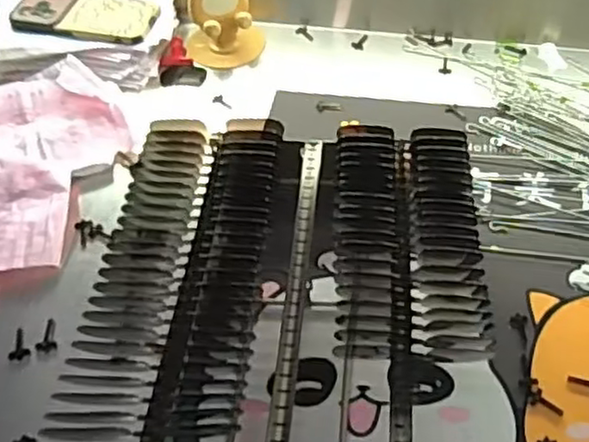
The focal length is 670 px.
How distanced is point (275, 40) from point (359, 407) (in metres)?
0.516

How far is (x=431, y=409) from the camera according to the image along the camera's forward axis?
55.9 centimetres

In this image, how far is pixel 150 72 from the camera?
2.772ft

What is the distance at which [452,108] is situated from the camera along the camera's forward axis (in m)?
0.775

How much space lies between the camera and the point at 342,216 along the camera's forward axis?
56.9cm

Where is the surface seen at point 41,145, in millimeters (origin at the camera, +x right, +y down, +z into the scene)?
(-254, -82, 757)

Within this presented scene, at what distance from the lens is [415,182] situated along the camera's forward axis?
0.584m

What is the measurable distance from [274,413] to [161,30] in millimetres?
514

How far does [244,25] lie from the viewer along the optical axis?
839mm

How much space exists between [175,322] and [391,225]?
0.186 meters

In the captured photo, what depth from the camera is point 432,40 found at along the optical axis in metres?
0.854

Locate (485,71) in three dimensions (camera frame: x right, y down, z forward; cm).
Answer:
(23.8, -18.8, 80.5)

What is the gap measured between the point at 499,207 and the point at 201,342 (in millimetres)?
314

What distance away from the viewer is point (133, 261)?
0.569 m

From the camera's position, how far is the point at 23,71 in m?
0.838

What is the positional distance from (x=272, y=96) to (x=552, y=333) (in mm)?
433

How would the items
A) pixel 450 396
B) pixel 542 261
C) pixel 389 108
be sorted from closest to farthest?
pixel 450 396
pixel 542 261
pixel 389 108

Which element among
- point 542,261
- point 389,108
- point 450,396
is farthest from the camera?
point 389,108

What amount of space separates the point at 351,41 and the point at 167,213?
392mm

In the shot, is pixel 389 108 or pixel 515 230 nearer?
pixel 515 230

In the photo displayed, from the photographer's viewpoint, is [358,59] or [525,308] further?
[358,59]

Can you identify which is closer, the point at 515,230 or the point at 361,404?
the point at 361,404

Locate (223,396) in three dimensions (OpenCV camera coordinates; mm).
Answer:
(-52, 139, 581)
